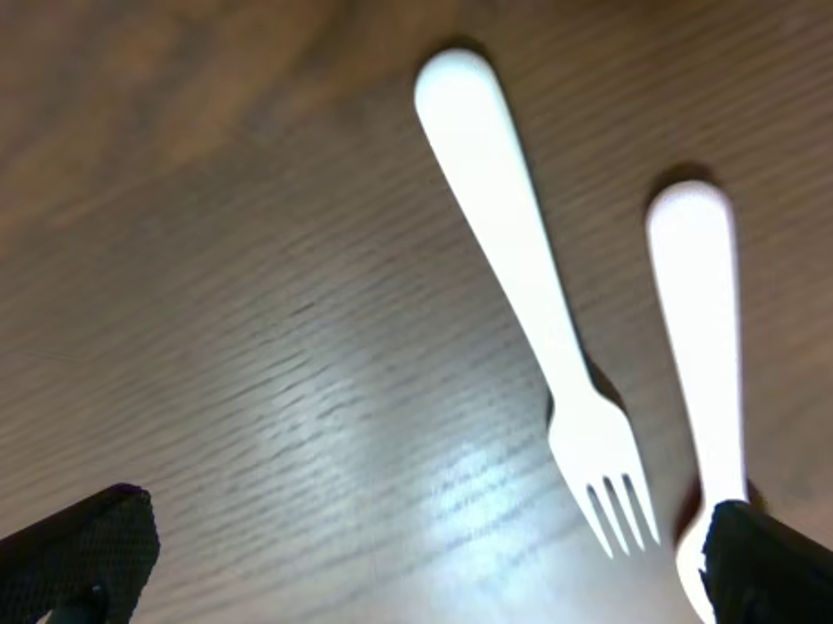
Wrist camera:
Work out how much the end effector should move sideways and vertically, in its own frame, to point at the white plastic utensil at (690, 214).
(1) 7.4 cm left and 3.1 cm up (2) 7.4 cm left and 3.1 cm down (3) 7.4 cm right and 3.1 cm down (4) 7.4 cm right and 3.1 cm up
4
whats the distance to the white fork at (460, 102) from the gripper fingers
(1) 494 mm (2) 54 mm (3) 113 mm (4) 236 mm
3
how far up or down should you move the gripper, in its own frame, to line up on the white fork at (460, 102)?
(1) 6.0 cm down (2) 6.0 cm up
2
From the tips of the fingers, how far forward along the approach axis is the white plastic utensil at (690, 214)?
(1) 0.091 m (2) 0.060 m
1
